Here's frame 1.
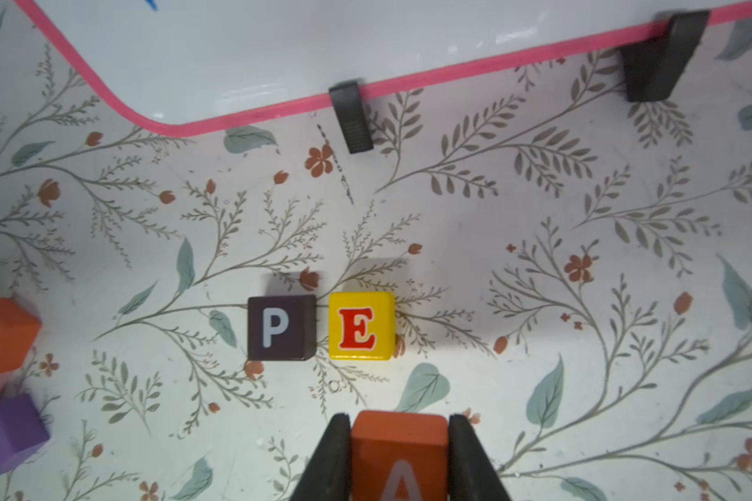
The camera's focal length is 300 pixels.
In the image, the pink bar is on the right.
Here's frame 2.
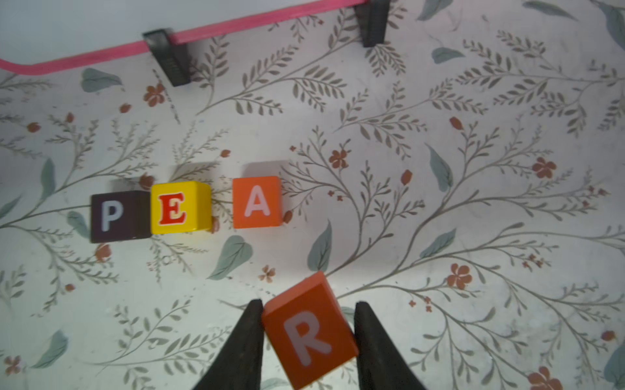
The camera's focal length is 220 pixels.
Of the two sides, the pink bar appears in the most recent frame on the left.
